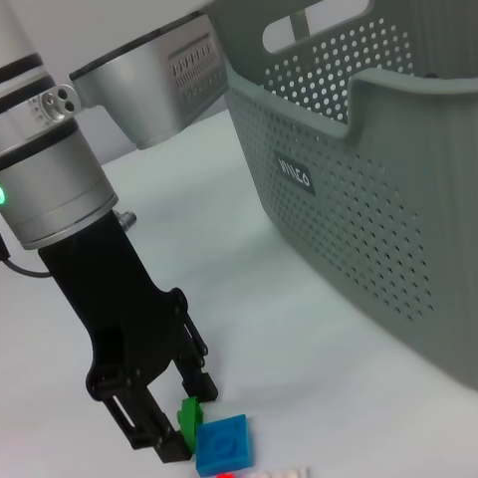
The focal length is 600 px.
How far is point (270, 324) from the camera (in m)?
0.452
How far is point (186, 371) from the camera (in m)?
0.391
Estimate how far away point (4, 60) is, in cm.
27.3
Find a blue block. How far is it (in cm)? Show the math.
Location: (224, 447)
Endpoints: (197, 451), (250, 440)
Apparent size = sqrt((250 - 197)**2 + (451 - 440)**2) = 54 px
Real size ~ 3.3 cm
Depth = focal length * real size / apparent size = 600 * 3.3 / 54 = 36.7 cm
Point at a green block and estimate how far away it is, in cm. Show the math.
Location: (190, 413)
Endpoints: (190, 397), (190, 449)
Apparent size = 449 - 397 = 52 px
Real size ~ 3.4 cm
Depth = focal length * real size / apparent size = 600 * 3.4 / 52 = 39.2 cm
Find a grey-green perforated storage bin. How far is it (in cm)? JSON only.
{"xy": [414, 201], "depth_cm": 28.7}
